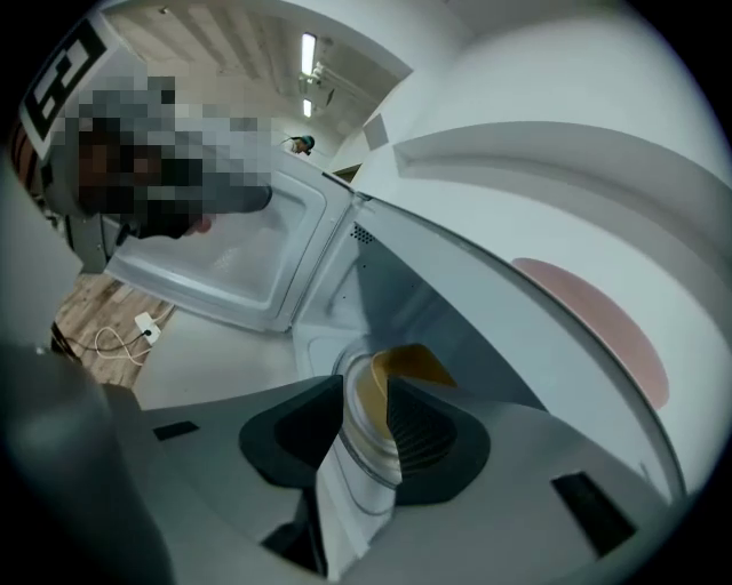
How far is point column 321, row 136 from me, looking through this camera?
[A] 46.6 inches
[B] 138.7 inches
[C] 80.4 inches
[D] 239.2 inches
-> [B]
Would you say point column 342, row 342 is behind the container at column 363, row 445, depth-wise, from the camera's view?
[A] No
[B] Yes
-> [B]
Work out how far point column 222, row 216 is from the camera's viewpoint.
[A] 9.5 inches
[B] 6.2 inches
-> [B]
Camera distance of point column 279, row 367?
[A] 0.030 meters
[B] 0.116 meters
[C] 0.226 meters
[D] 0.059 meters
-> [C]
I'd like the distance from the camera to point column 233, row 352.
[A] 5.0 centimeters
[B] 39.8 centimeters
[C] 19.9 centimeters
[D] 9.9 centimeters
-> [C]
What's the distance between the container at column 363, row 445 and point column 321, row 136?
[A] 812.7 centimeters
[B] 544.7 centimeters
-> [B]
